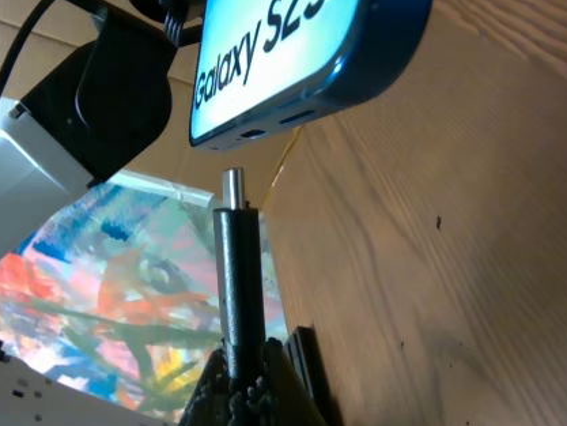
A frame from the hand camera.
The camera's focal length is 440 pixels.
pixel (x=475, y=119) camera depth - 42.4 centimeters
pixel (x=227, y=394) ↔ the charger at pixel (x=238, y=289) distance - 2.2 centimeters
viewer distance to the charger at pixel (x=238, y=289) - 9.1 centimeters
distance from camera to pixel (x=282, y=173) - 85.6 centimeters
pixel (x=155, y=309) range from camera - 107.3 centimeters
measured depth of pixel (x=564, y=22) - 36.5 centimeters
